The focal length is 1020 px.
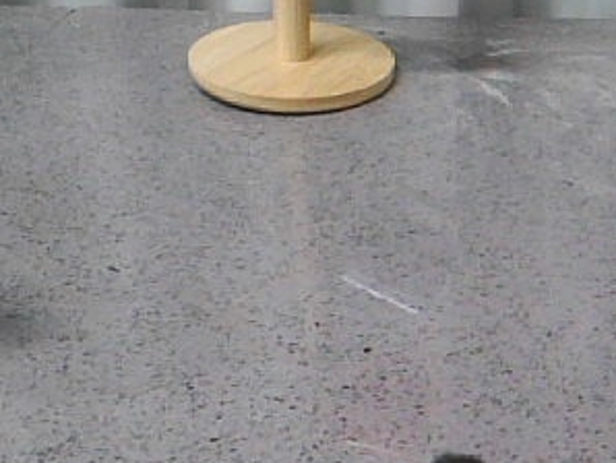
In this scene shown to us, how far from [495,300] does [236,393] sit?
11.8 cm

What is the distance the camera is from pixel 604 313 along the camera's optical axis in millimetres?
409

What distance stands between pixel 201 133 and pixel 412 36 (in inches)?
8.10

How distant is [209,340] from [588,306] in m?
0.155

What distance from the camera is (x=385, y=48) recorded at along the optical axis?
2.136 ft

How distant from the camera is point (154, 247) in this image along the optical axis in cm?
46.7

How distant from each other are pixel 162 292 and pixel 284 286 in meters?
0.050

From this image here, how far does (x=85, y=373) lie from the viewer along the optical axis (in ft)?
1.269

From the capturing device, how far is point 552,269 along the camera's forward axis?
0.439m

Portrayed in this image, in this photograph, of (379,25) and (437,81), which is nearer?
(437,81)

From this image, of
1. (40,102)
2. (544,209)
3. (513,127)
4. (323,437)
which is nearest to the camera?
(323,437)

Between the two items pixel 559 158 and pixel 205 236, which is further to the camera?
pixel 559 158

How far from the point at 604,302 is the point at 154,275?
0.191m

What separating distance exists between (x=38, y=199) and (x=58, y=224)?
0.098ft

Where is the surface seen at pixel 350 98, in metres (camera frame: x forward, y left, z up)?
(0.594, -0.025, 0.077)

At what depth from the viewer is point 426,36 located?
0.709m

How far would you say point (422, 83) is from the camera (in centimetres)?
63.2

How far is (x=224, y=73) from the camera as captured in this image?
61.3cm

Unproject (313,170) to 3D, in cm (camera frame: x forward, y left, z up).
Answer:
(53.0, -0.3, 3.1)

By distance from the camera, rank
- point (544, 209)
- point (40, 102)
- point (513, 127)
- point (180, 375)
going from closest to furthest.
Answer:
point (180, 375) < point (544, 209) < point (513, 127) < point (40, 102)

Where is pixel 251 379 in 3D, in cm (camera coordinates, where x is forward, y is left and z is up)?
(38.0, 2.1, -5.5)

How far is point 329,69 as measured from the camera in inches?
24.43

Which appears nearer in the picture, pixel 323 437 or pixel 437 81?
pixel 323 437
